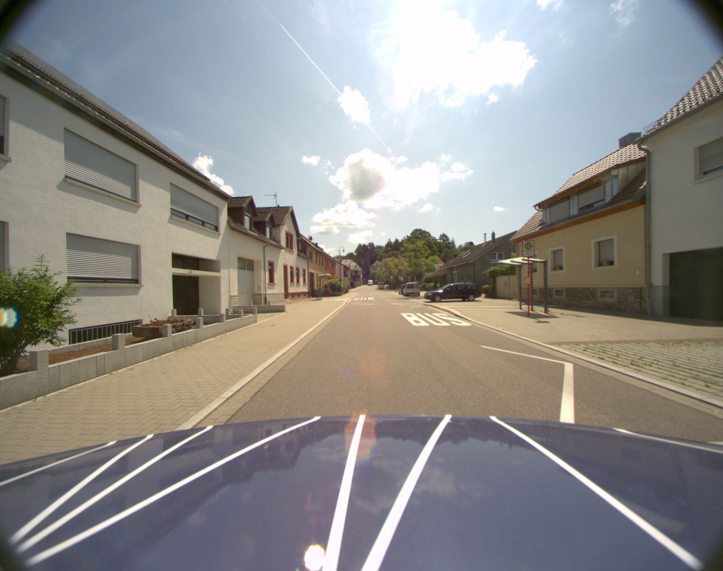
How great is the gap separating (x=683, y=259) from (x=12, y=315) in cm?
1873

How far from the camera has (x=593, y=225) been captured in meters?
13.1

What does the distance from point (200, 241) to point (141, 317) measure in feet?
14.9

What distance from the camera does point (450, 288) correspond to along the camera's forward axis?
20569 mm

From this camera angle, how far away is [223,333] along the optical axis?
7902 millimetres

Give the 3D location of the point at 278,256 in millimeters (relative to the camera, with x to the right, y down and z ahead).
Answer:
(-7310, -2734, 21890)

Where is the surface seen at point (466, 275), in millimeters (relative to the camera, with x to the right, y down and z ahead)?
(15568, -1956, 38039)

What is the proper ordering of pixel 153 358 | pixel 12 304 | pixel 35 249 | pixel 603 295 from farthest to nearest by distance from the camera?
pixel 603 295 → pixel 35 249 → pixel 153 358 → pixel 12 304

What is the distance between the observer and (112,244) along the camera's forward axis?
8103 millimetres

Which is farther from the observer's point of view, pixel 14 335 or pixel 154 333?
pixel 154 333

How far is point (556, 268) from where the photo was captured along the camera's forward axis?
15834 millimetres

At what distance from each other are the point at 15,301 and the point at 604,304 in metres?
19.3

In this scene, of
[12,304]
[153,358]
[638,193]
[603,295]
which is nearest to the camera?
[12,304]

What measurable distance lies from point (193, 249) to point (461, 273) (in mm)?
36935

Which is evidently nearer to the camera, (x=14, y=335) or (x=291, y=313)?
(x=14, y=335)

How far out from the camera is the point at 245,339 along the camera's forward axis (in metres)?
7.78

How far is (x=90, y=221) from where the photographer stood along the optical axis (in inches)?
295

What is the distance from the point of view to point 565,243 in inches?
590

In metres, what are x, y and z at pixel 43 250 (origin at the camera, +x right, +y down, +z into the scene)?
(-8.09, -0.96, 6.44)

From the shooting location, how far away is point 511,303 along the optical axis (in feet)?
47.1

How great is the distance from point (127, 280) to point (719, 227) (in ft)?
65.8

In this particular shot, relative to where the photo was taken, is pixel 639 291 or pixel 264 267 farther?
pixel 264 267

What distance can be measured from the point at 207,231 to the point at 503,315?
14126 millimetres
